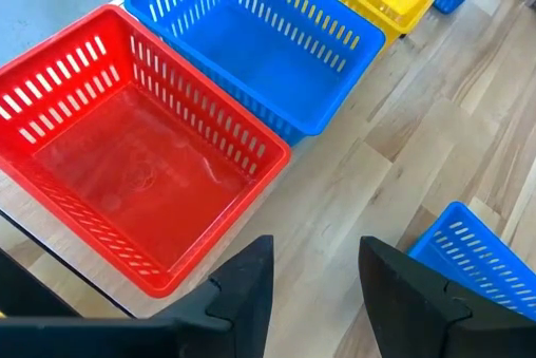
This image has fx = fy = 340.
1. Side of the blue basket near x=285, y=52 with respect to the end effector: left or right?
To bring the tool in line with the blue basket near x=285, y=52, nudge it left.
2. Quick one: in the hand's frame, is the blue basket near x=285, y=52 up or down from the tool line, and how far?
The gripper's vertical error to the blue basket near x=285, y=52, expressed in its own frame, is 2.8 inches up.
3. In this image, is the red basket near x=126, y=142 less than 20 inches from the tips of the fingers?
yes
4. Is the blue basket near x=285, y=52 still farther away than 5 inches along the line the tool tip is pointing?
yes
